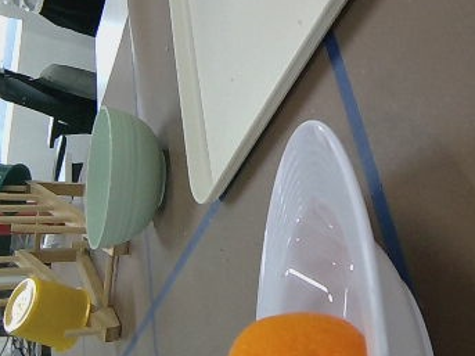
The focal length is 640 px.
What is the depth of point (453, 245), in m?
0.235
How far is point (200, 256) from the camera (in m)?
0.499
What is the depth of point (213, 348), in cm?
45.6
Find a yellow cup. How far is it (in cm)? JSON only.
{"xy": [43, 309], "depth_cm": 72.3}
